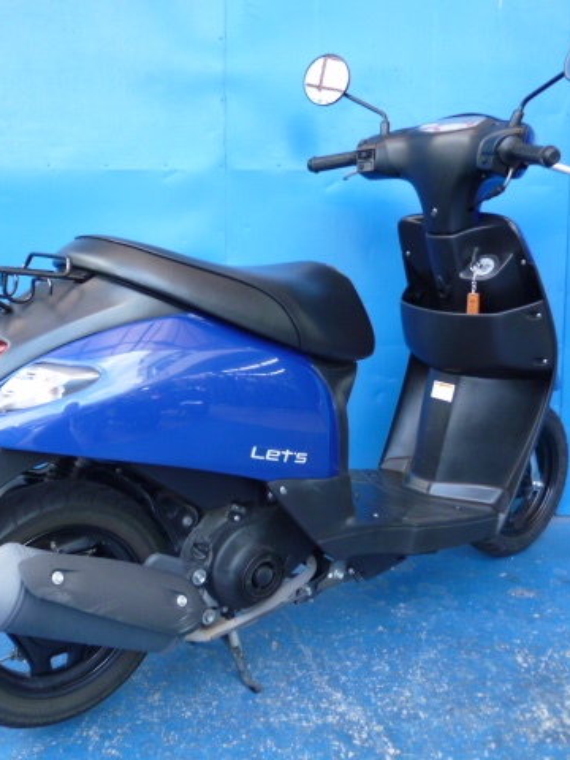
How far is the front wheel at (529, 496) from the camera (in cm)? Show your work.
Endpoints: (559, 416), (484, 554)
True size ≈ 38.4 cm
Size in the image = √((559 − 484)² + (554 − 416)²) = 157 px
Focal length ≈ 760 px
Depth = focal length × true size / size in the image = 760 × 38.4 / 157 = 185.9 cm
